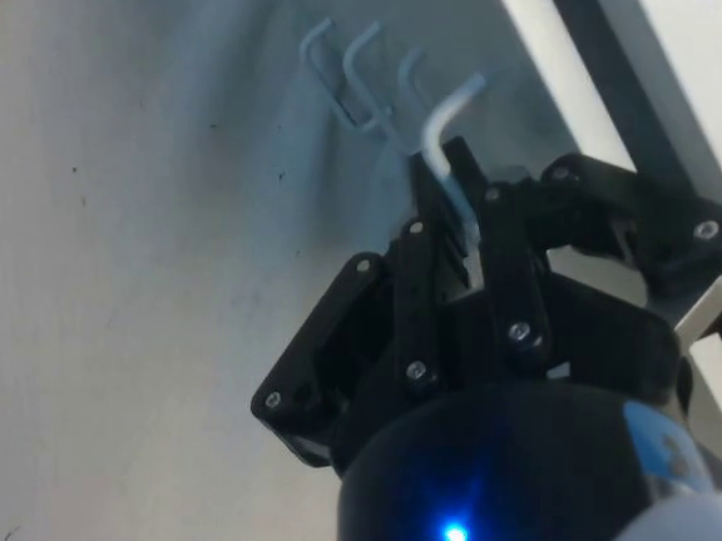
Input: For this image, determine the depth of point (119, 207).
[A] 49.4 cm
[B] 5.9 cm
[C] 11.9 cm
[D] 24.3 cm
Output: [A] 49.4 cm
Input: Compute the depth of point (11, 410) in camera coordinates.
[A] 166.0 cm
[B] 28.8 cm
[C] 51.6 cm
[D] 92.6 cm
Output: [C] 51.6 cm
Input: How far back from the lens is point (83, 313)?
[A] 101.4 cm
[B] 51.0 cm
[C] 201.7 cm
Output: [B] 51.0 cm
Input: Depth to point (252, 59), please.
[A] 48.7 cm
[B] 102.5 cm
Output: [A] 48.7 cm
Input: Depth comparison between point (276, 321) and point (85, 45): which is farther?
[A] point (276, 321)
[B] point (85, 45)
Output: [A] point (276, 321)
